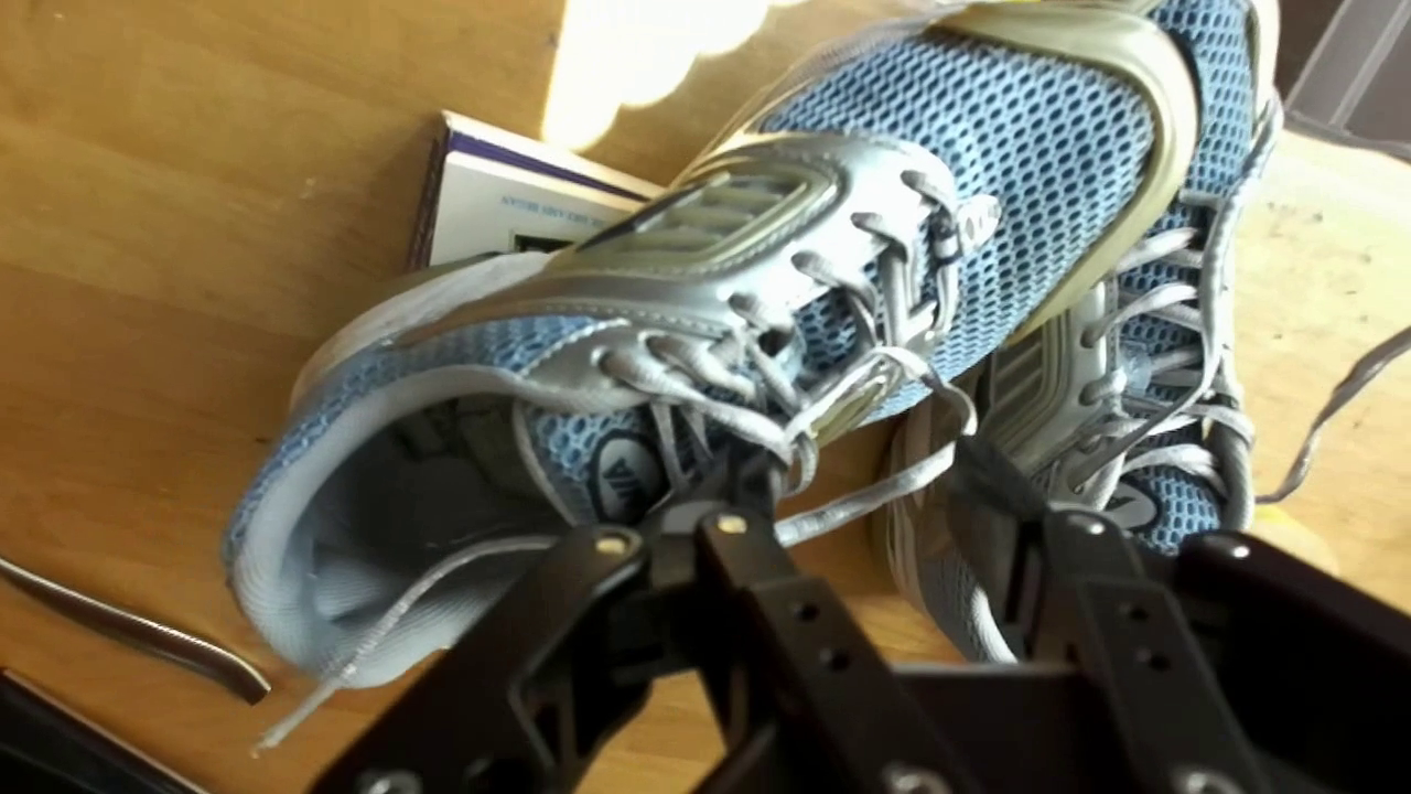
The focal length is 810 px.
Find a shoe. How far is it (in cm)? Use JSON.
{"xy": [536, 393], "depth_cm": 15.2}
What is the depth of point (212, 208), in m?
0.28
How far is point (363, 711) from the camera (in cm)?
37.4
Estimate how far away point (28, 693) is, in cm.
33.9
